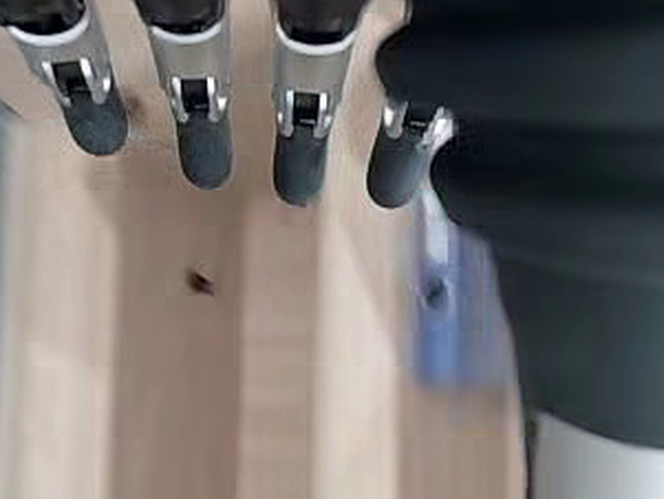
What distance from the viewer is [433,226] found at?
58.6cm

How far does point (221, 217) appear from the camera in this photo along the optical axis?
92.5cm

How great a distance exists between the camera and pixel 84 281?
73.6cm

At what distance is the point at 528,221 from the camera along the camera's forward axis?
65 mm

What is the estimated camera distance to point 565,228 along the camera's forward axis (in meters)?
0.06

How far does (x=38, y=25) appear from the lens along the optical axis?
0.13 metres

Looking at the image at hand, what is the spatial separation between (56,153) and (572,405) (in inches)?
29.41

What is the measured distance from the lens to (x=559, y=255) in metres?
0.06

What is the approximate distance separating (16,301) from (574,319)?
2.347ft

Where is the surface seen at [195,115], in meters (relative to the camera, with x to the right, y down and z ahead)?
(-0.034, -0.032, 0.172)

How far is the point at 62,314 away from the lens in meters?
0.71

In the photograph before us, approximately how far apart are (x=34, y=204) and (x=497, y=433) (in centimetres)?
52.4

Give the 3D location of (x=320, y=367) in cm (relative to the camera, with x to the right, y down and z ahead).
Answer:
(-0.8, 8.2, 47.9)

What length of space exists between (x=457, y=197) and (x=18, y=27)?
9.5 cm

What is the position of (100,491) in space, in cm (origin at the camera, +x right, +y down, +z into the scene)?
(-25.5, 26.3, 70.7)

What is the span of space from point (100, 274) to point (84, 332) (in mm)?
68

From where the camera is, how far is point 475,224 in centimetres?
7.1
